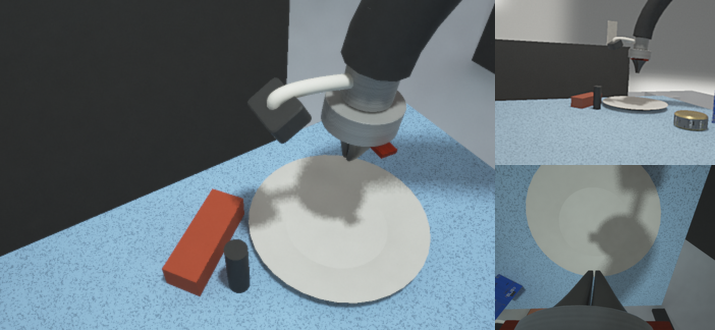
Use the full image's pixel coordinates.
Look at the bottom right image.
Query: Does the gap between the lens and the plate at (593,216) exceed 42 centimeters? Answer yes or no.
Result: no
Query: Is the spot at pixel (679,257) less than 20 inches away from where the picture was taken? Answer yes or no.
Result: no
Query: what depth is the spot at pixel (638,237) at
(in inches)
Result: It's about 8.0 inches away.
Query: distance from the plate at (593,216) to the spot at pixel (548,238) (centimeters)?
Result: Looks like 9.3 centimeters.
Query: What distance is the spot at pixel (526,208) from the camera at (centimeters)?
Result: About 17.4 centimeters.
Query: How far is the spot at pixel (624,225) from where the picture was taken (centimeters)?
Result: It's about 19.8 centimeters away.
